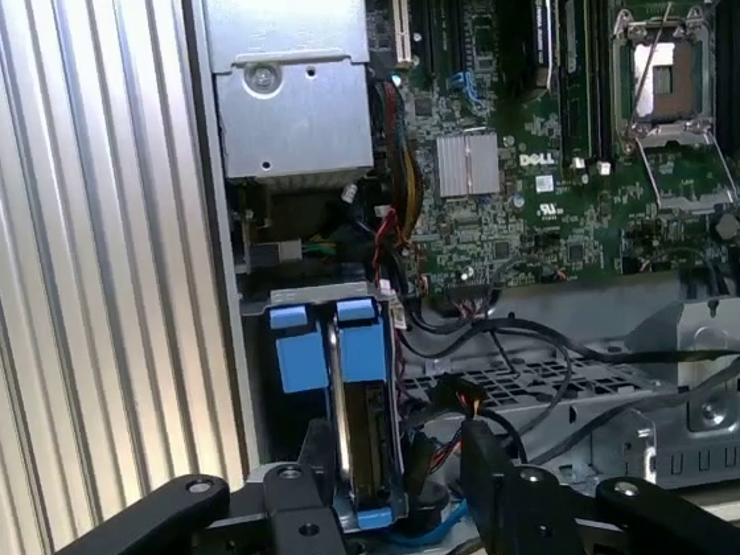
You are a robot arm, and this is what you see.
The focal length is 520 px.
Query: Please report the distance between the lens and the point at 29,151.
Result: 36.7 cm
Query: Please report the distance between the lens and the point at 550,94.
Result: 38.4 cm
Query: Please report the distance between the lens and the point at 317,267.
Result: 31.5 cm
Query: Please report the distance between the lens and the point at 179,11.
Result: 37.4 cm
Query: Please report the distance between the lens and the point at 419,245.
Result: 38.2 cm
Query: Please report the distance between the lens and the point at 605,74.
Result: 38.1 cm
